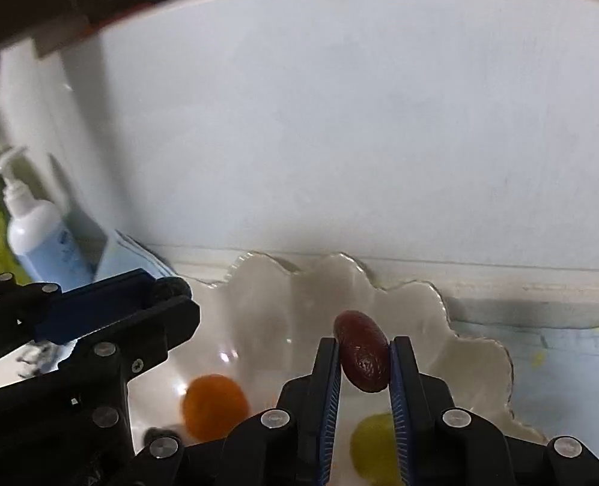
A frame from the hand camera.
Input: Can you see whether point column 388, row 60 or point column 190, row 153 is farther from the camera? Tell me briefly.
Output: That would be point column 190, row 153.
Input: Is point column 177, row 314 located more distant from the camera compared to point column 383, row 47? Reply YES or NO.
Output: NO
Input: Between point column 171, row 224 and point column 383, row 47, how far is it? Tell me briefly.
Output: The distance is about 8.4in.
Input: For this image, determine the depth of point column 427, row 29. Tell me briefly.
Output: I'd estimate 6.0in.
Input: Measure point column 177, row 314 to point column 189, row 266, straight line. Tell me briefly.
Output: Roughly 7.4in in a straight line.
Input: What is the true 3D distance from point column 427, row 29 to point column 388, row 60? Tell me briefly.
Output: My estimate is 1.0in.
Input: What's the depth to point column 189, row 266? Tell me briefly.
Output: That's 12.4in.
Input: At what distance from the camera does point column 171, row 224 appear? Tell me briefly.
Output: The camera is 11.6in from point column 171, row 224.
